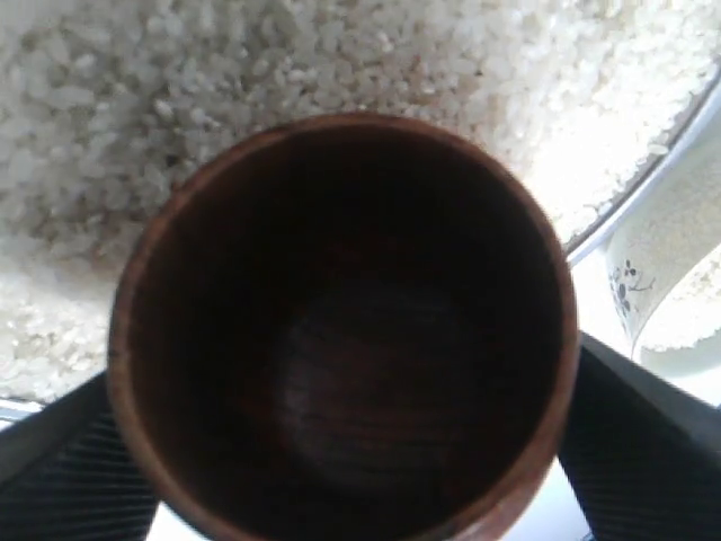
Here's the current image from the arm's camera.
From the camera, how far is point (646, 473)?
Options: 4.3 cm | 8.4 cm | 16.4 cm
8.4 cm
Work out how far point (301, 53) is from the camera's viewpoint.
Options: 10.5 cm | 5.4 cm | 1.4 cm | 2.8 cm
10.5 cm
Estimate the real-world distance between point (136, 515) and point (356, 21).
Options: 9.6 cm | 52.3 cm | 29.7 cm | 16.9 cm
9.6 cm
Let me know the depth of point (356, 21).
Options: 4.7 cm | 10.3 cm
10.3 cm
